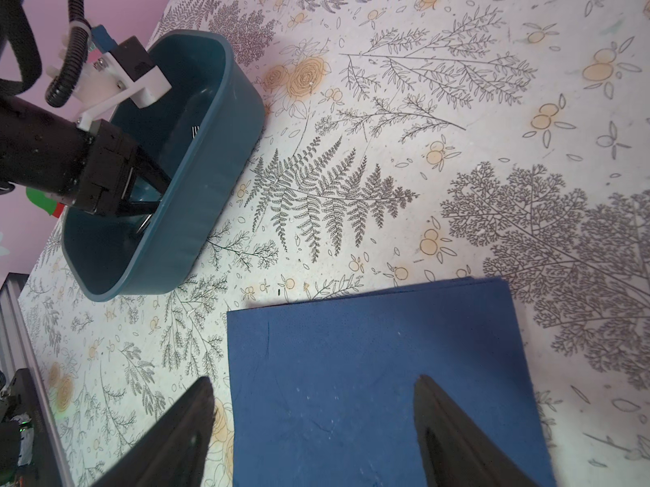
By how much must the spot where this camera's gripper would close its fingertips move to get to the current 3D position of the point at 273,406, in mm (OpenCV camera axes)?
(-33, 64, 107)

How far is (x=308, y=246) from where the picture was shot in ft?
0.731

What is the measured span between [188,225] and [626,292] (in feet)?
0.954

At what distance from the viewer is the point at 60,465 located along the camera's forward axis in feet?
0.981

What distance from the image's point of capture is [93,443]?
0.284 m

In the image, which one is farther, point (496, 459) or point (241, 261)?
point (241, 261)

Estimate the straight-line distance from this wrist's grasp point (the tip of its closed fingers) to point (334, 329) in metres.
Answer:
0.099

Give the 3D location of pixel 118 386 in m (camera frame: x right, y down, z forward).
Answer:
(-0.222, 0.143, 0.287)

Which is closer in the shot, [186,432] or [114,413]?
[186,432]

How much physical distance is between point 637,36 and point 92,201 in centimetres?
36.0

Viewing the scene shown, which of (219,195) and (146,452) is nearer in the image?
(146,452)

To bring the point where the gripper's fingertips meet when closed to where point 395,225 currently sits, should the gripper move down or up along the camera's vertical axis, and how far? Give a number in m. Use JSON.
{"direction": "up", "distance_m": 0.061}

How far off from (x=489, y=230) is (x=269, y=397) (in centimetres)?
18.6

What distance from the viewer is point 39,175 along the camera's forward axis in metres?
0.189

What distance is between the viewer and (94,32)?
21.0cm

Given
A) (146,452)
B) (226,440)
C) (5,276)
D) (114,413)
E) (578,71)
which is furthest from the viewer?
(5,276)

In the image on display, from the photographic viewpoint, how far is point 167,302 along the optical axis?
28.1cm

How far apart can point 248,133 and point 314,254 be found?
0.433ft

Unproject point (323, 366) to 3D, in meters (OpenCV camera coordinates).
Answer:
(-0.001, 0.080, 0.192)

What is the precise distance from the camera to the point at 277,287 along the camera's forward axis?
0.227 metres

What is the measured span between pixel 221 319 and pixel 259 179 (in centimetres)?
12.7

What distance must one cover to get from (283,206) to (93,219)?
0.230 metres

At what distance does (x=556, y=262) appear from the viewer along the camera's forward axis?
154 mm

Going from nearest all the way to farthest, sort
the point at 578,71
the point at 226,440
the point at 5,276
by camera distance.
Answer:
the point at 578,71, the point at 226,440, the point at 5,276

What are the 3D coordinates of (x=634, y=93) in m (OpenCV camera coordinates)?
(0.169, -0.077, 0.155)

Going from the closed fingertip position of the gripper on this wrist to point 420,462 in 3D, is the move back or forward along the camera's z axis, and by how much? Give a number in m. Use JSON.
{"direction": "forward", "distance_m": 0.062}

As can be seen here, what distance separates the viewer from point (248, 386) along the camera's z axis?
213 millimetres
